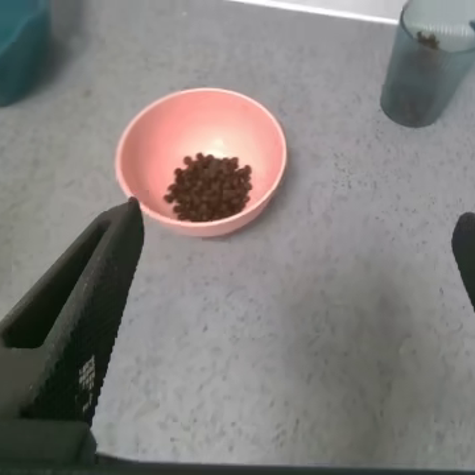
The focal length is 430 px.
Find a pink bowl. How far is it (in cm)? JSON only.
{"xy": [199, 126], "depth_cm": 43.0}
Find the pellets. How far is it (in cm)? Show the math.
Pixel: (210, 188)
Endpoints: (168, 187), (251, 187)
Span in pixels = 251 - 168 = 83 px
Real span: about 8.3 cm
Depth = focal length * real span / span in pixels = 430 * 8.3 / 83 = 43.0 cm
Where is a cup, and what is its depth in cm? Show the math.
Pixel: (433, 60)
Endpoints: (392, 51), (469, 70)
Span in pixels = sqrt((469 - 392)^2 + (70 - 51)^2) = 79 px
Real span: about 7.4 cm
Depth = focal length * real span / span in pixels = 430 * 7.4 / 79 = 40.3 cm
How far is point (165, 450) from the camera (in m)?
0.333
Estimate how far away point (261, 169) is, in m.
0.415
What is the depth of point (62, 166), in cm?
45.6
